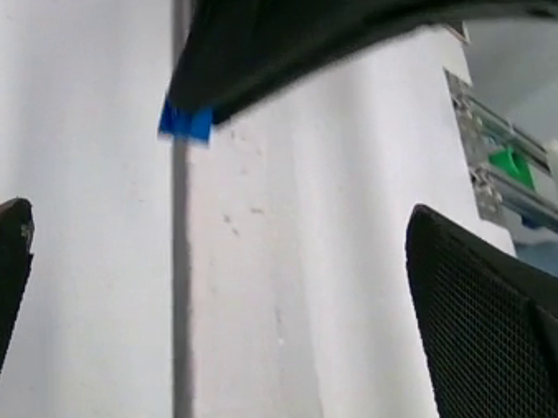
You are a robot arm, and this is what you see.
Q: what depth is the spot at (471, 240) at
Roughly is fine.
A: Roughly 123 millimeters.
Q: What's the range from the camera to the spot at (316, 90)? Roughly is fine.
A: It's roughly 659 millimeters from the lens.
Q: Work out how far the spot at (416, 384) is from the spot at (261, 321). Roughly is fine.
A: I'd say 217 millimeters.
